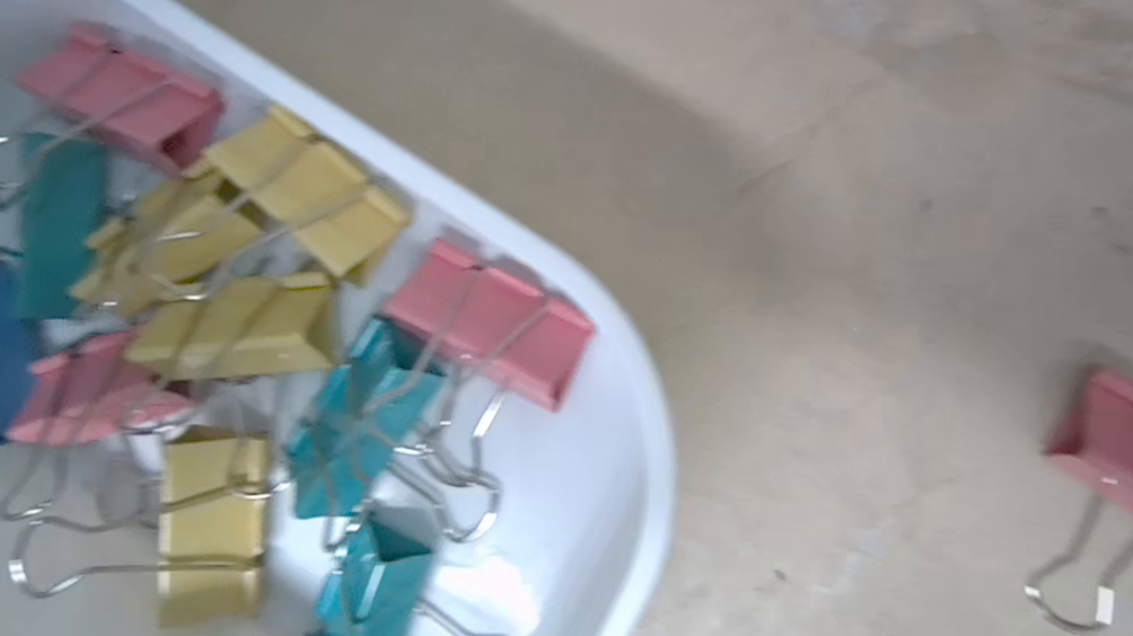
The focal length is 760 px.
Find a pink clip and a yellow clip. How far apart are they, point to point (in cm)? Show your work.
Pink clip: pixel (151, 113), depth ≈ 22.3 cm
Yellow clip: pixel (264, 325), depth ≈ 21.5 cm
Gap in the image plane ≈ 6.8 cm
Depth gap = 22.3 − 21.5 = 0.8 cm
Straight-line distance = √(gap in the image plane² + depth gap²) = √(6.8² + 0.8²) = 6.8 cm
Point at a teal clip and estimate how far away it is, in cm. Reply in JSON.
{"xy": [69, 169], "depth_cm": 22.7}
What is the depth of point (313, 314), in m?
0.216
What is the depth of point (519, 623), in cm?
22.3
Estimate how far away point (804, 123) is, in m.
0.206
